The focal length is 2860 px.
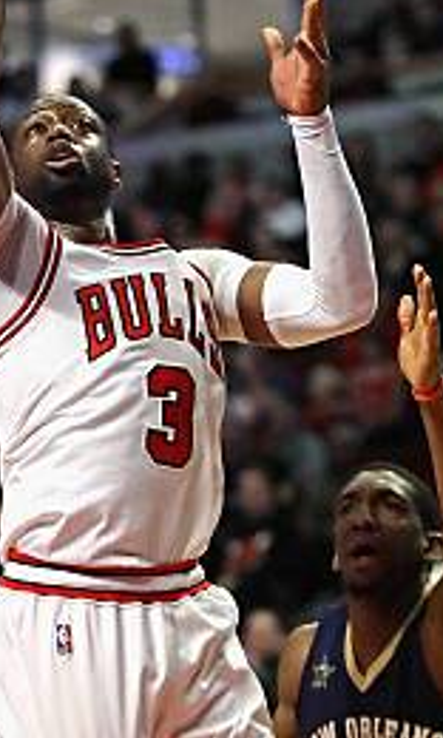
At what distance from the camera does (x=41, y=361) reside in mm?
5980

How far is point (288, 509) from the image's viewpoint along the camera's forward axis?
1481 cm

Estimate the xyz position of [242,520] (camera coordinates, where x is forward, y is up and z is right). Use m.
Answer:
(14.80, -0.79, 0.11)

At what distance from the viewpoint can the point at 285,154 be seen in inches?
810

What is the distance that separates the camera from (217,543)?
48.5 feet

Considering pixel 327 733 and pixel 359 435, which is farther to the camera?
pixel 359 435

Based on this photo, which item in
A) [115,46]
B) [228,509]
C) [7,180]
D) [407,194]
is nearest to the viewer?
[7,180]

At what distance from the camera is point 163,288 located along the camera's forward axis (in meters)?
6.11

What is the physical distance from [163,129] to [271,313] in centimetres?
1589

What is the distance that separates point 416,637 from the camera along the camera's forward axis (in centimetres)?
646

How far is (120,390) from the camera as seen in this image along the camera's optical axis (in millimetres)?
5921

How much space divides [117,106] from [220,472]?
639 inches

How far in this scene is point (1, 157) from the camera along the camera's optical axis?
5.86 metres

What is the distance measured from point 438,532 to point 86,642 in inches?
55.1

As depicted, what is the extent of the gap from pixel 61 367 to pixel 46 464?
0.20 m

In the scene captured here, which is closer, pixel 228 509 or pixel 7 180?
pixel 7 180

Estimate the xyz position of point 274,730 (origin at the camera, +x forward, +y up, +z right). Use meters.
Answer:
(6.48, -0.82, 0.12)

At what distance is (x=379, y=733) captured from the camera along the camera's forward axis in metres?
6.37

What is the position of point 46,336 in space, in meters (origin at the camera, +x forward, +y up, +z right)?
(6.00, 0.07, -0.37)

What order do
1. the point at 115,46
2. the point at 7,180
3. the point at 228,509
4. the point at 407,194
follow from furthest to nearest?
the point at 115,46, the point at 407,194, the point at 228,509, the point at 7,180

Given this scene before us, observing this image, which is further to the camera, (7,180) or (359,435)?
(359,435)

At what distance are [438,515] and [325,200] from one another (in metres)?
1.21

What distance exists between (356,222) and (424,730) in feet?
3.74
